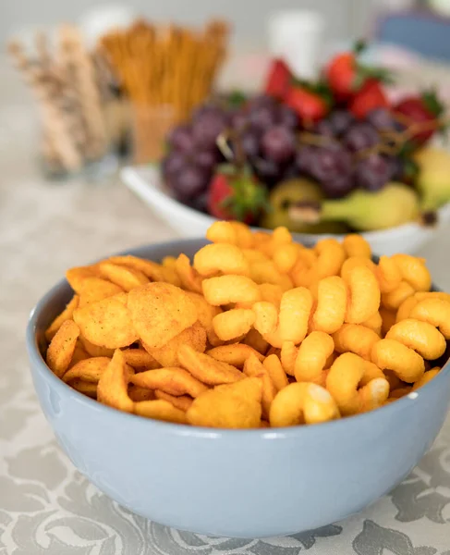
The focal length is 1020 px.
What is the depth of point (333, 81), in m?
0.73
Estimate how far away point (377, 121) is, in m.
0.68
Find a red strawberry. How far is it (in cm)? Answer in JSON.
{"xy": [351, 73], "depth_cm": 72.6}
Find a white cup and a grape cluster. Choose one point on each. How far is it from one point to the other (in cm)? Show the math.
White cup: pixel (297, 40), depth ≈ 114.7 cm
Grape cluster: pixel (280, 149), depth ≈ 65.2 cm
Difference in the image plane ≈ 19.0 cm
Depth difference = 114.7 - 65.2 = 49.5 cm
Straight-line distance = sqrt(difference in the image plane^2 + depth difference^2) = sqrt(19.0^2 + 49.5^2) = 53.0 cm
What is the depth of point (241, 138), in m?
0.67
